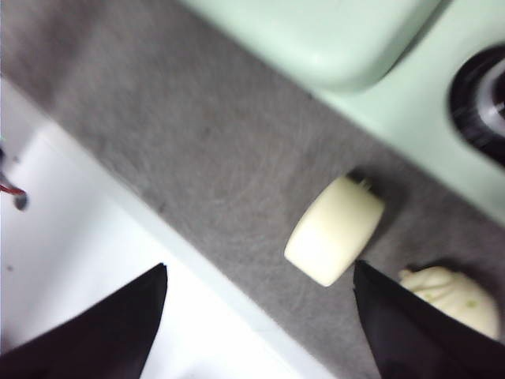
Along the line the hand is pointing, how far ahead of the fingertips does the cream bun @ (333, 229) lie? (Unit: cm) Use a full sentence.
The fingertips would draw even with the cream bun @ (333, 229) after a forward move of 7.5cm.

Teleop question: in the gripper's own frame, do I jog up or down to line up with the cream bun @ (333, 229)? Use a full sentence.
For pointing at the cream bun @ (333, 229), the required vertical shift in the end effector's frame is down.

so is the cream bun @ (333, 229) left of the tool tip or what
No.

